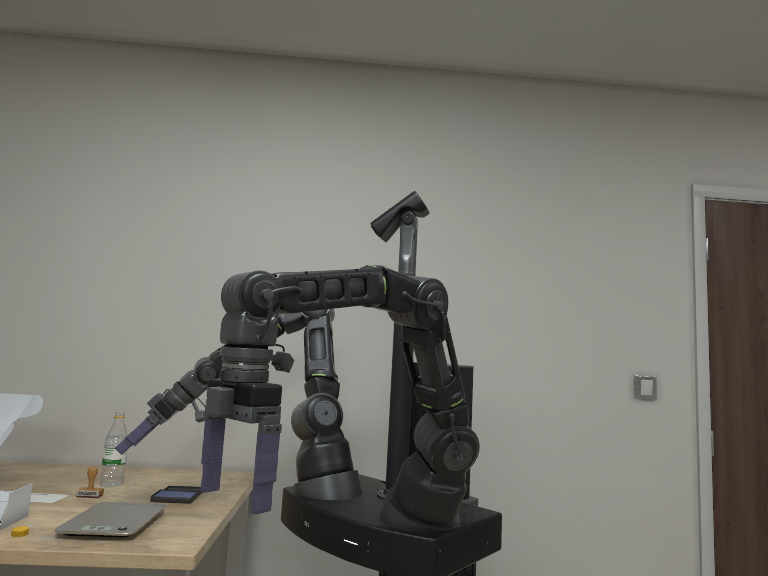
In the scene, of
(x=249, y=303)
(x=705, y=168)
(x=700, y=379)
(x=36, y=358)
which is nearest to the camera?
(x=249, y=303)

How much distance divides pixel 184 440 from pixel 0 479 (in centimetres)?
52.1

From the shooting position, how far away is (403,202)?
1275mm

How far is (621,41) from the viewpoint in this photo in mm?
1805

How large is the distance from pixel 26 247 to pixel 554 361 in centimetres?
198.0

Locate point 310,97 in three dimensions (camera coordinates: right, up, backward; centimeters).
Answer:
(-28.6, 74.1, -199.2)

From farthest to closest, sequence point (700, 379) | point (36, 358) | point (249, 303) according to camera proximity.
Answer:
point (700, 379) > point (36, 358) > point (249, 303)

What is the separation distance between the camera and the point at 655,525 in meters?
1.867

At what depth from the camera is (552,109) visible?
2048 millimetres

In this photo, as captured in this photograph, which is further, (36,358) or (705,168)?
(705,168)

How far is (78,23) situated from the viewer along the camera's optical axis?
187.6 cm

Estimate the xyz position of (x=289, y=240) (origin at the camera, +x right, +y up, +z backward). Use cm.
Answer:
(-35.4, 17.8, -191.6)

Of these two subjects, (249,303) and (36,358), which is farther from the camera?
(36,358)

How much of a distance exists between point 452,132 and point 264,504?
66.33 inches

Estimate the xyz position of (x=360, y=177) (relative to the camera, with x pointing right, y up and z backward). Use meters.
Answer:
(-0.090, 0.424, -1.964)

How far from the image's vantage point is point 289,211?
1.930 meters

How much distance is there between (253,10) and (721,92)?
186.6 cm

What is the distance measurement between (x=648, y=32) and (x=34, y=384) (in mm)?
2450

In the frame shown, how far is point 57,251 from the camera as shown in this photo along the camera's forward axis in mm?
1859

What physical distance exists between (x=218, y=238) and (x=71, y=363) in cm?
67.3

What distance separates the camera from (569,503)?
6.094 ft

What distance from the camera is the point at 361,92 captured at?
200.8cm
